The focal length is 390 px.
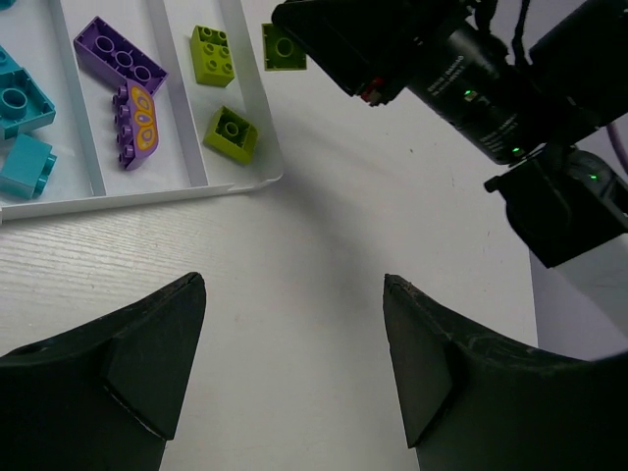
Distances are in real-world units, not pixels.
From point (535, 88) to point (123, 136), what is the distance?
298 mm

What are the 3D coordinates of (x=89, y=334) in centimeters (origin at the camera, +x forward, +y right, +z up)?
(8.6, -4.9, -2.1)

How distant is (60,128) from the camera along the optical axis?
284 mm

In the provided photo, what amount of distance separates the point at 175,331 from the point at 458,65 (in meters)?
0.240

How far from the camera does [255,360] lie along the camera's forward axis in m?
0.355

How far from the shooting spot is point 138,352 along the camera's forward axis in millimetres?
93

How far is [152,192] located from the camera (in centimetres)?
28.8

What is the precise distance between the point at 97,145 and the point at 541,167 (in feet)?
1.064

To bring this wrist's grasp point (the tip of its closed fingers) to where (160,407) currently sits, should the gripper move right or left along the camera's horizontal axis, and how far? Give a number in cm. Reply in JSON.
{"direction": "left", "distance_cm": 3.5}

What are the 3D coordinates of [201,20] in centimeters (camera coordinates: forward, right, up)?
(38.1, -10.5, 21.9)

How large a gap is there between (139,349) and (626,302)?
0.309 meters

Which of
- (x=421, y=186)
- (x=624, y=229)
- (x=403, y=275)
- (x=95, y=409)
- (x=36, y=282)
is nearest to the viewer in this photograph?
(x=95, y=409)

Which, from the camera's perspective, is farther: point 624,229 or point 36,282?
point 36,282

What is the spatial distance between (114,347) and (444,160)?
62.9 centimetres

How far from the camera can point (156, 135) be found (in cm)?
29.8

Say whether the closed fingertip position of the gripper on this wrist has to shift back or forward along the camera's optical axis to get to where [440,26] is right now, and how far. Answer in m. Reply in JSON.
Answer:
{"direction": "forward", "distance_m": 0.083}

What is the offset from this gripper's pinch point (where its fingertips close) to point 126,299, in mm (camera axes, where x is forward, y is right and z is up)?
(147, -134, -30)

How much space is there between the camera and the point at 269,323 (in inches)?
14.63

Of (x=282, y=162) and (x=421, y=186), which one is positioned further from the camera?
(x=421, y=186)

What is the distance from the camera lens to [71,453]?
7.1 cm

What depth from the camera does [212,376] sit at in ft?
1.076

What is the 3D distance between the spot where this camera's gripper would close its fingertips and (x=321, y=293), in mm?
273

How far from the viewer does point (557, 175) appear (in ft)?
0.830

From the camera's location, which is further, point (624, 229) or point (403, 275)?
point (403, 275)

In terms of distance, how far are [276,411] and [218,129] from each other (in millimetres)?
269

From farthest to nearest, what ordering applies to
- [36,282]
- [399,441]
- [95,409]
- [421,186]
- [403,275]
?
[421,186], [403,275], [399,441], [36,282], [95,409]

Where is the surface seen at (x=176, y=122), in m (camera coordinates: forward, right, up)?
(0.344, -0.117, 0.105)
